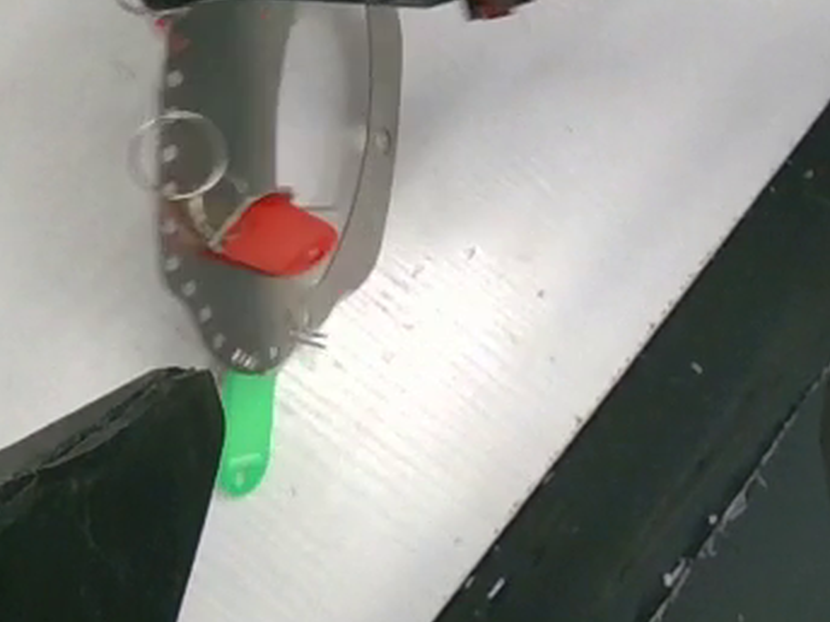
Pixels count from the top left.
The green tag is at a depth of 33.6 centimeters.
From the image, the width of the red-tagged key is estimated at 2.5 centimeters.
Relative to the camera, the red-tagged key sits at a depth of 28.7 centimeters.
